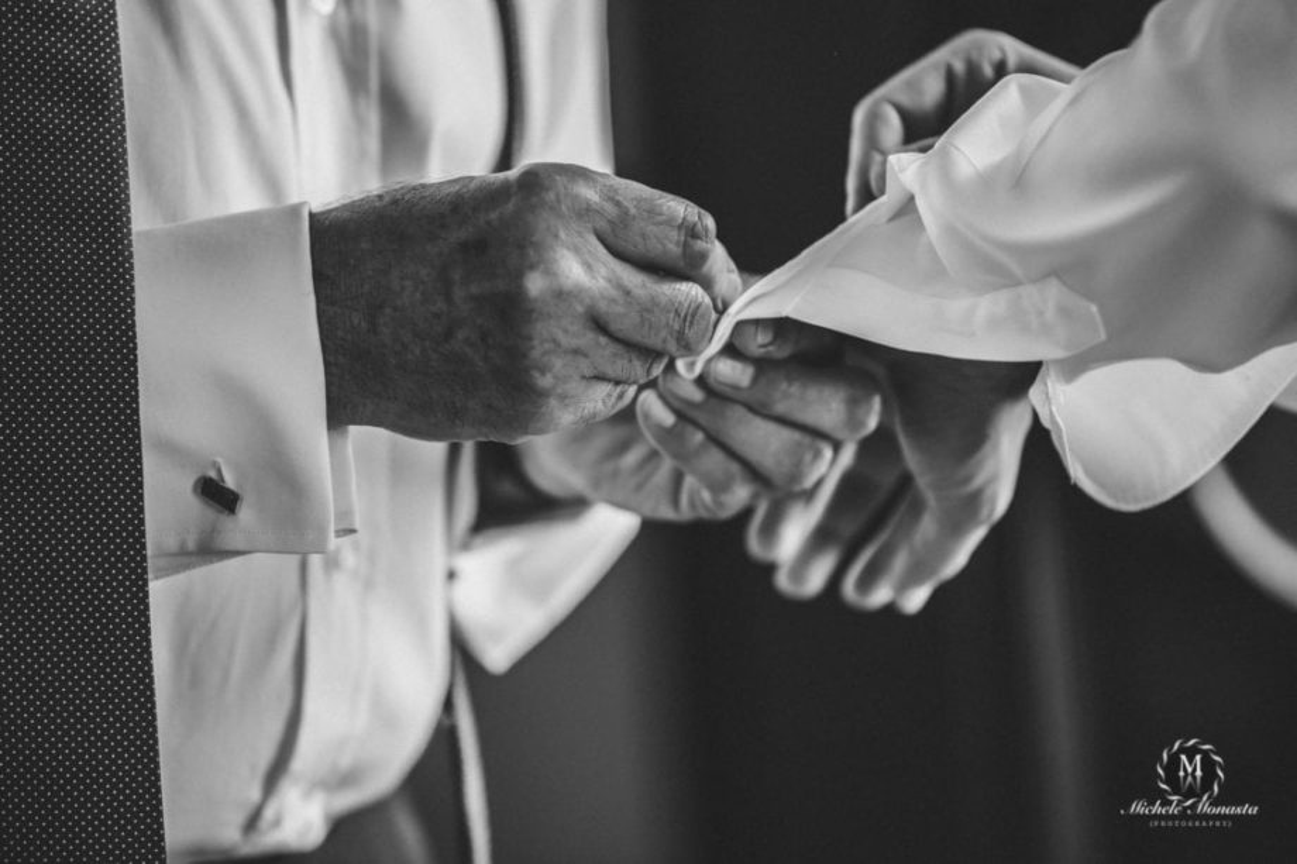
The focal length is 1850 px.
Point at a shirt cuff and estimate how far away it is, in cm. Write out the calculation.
Position in the image: (234, 393)
Opposite edges: (223, 216), (248, 551)
Size in pixels = sqrt((248 - 223)^2 + (551 - 216)^2) = 336 px
Real size: about 10.5 cm
Depth = focal length * real size / size in pixels = 1850 * 10.5 / 336 = 57.8 cm
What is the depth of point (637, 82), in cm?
68.7
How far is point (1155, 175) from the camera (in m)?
0.546
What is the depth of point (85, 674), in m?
0.544
